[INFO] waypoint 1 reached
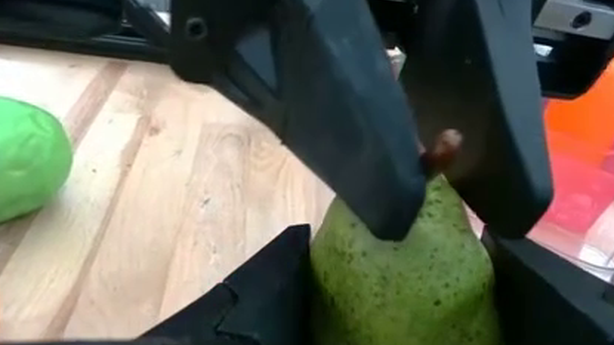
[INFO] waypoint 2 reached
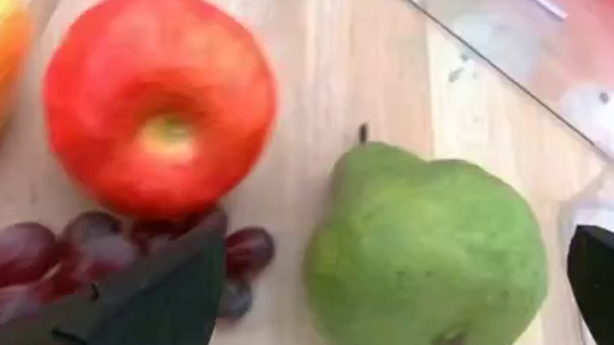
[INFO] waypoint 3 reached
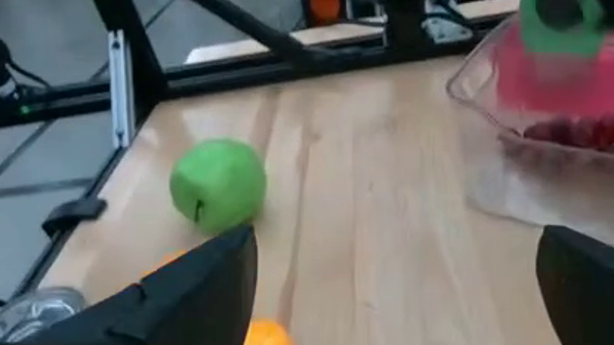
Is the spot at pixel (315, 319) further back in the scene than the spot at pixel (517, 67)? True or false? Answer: False.
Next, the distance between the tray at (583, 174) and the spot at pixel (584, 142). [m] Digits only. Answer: 0.026
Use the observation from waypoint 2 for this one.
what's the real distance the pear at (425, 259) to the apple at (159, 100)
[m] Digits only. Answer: 0.090
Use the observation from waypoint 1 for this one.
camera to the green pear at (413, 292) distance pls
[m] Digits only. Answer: 0.077
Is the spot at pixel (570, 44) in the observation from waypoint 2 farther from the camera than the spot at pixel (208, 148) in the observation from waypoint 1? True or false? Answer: False.
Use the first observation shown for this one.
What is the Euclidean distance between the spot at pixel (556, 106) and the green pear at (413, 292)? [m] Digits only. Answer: 0.445
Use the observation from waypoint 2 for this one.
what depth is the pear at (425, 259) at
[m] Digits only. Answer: 0.128
